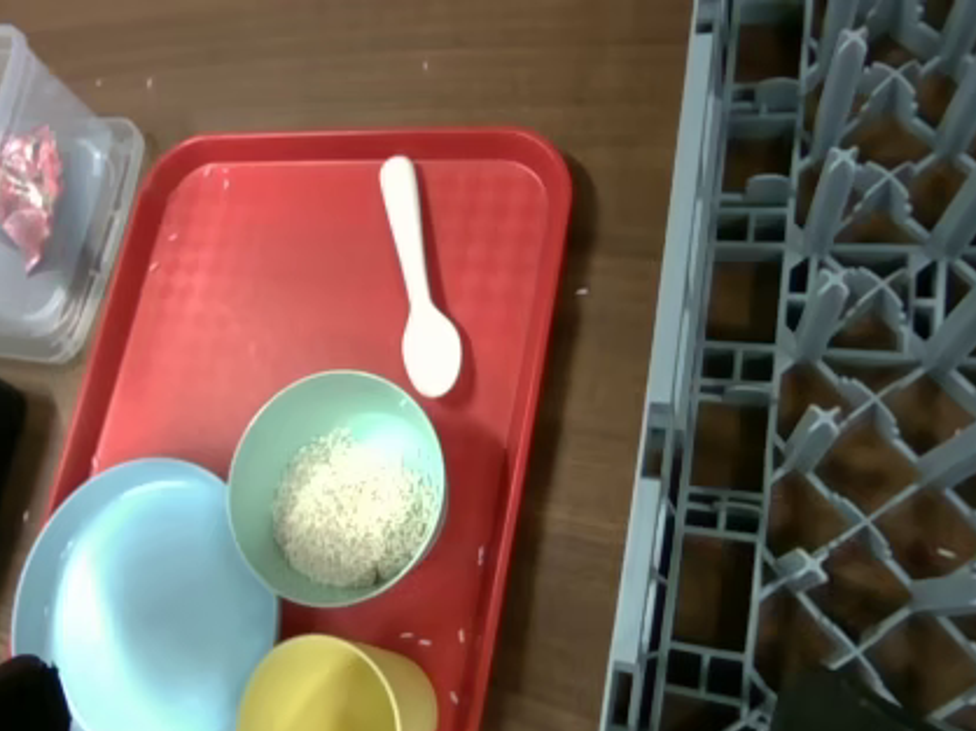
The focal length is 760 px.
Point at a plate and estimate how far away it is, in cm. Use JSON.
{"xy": [145, 608], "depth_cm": 44.8}
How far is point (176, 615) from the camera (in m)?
0.440
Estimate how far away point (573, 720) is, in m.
0.356
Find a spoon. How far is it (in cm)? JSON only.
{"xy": [430, 337], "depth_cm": 42.0}
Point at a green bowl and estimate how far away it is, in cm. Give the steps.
Position in the image: (332, 400)
Edges: (337, 372), (337, 606)
Size in pixels = 606 - 372 = 234 px
Physical size ≈ 11.9 cm
Distance from the camera = focal length × physical size / size in pixels = 760 × 11.9 / 234 = 38.6 cm
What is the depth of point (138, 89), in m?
0.568
